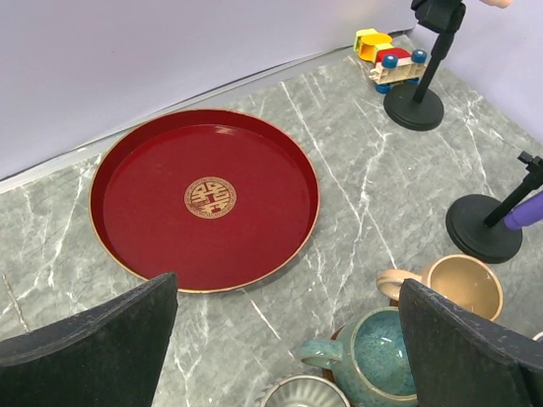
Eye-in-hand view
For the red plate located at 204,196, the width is 0.301 meters.
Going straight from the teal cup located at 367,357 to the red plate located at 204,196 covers 0.303 meters.
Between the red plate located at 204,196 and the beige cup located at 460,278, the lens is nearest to the beige cup.
